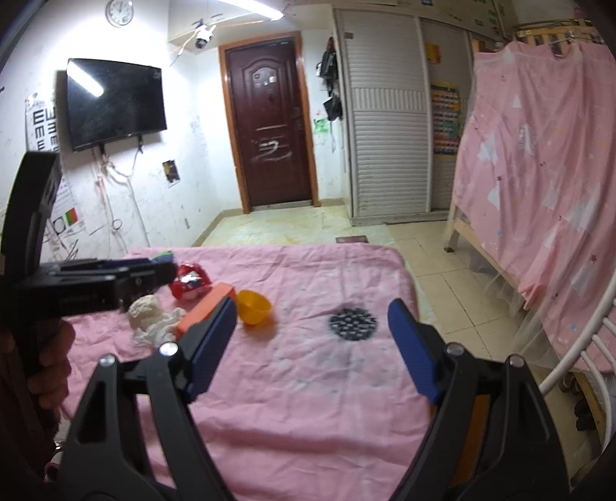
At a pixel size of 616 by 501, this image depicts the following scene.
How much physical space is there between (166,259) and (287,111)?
2.461 m

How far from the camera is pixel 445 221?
2.072m

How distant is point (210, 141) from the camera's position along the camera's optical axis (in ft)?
7.633

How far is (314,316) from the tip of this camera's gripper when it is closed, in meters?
0.137

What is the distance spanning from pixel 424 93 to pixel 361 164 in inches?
34.61

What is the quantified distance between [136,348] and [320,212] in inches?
94.26

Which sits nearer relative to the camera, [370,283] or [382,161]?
[370,283]

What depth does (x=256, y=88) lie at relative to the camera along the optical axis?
85.10 inches

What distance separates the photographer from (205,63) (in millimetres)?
1863

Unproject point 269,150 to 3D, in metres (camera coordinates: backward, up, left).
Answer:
(-2.496, 1.038, 0.478)

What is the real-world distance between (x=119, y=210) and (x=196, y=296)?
131.2cm

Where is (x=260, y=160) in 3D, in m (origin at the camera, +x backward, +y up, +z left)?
(-2.530, 0.937, 0.591)

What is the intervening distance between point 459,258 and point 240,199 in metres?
2.366

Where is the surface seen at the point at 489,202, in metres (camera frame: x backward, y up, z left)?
(-1.069, 0.235, -1.018)

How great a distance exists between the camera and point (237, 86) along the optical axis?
2126 millimetres

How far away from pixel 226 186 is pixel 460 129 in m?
2.586

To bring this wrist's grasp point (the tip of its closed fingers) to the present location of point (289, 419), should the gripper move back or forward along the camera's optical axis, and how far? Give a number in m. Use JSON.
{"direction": "forward", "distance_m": 0.021}

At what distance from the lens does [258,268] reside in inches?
13.73

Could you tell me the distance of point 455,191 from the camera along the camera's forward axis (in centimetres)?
140.3

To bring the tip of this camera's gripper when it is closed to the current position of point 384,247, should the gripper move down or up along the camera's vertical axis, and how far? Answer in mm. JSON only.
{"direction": "up", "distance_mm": 29}

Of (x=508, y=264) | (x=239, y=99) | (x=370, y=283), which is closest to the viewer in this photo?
(x=370, y=283)

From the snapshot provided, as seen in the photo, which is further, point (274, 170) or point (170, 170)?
point (274, 170)

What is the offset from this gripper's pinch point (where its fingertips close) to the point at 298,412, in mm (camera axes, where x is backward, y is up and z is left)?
(-28, -101, 12)

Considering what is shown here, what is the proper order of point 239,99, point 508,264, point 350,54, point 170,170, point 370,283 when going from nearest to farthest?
1. point 370,283
2. point 508,264
3. point 350,54
4. point 170,170
5. point 239,99

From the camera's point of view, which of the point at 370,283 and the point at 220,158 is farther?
the point at 220,158

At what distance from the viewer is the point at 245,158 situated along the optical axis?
8.224 ft

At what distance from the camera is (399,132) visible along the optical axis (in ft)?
5.732
